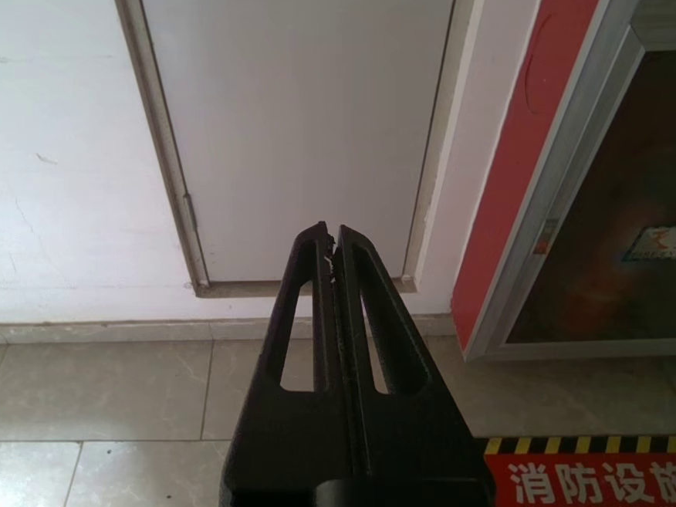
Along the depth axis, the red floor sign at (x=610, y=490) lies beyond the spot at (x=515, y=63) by 0.27 m.
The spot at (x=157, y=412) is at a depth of 1.22 m.
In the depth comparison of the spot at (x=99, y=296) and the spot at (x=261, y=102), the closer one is the spot at (x=261, y=102).
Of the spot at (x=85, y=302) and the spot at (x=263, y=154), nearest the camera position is the spot at (x=263, y=154).
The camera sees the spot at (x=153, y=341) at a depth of 1.36 m.
